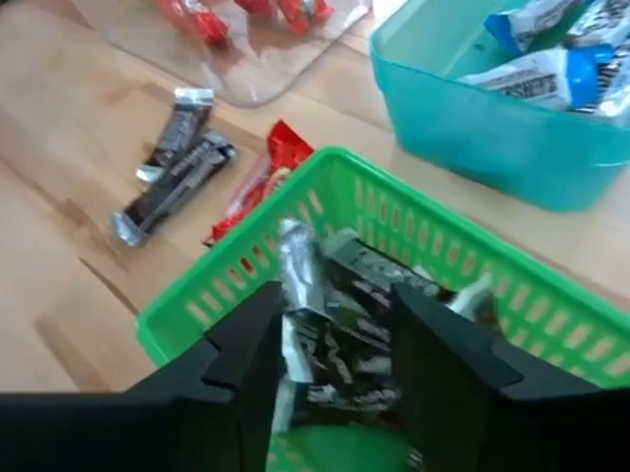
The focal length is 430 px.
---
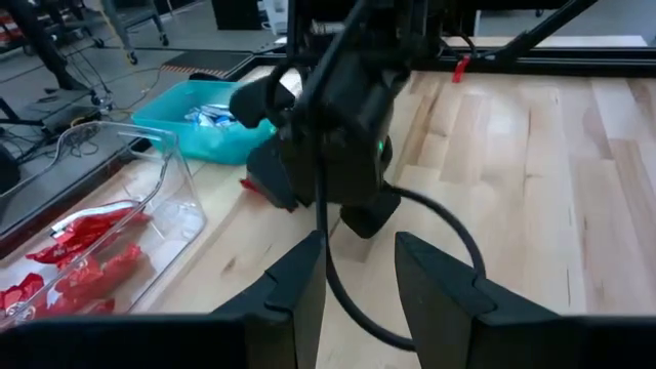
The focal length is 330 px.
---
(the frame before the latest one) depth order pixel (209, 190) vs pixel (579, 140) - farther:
pixel (209, 190)
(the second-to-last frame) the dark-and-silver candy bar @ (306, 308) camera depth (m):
0.17
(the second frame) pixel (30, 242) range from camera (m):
0.40
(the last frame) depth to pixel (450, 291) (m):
0.07
